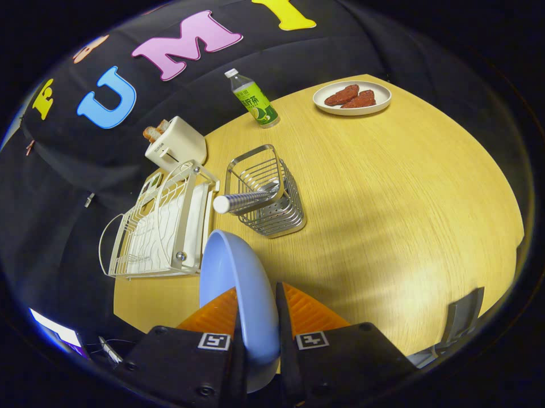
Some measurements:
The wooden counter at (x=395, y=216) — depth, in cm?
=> Approximately 20.2 cm.
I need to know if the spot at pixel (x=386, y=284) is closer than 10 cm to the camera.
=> No.
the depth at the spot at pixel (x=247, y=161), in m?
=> 0.421 m.
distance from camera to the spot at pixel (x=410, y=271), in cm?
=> Its depth is about 15.8 cm.
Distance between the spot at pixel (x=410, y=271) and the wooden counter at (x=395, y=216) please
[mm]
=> My estimate is 83 mm.
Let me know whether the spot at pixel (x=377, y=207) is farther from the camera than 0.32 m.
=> No.
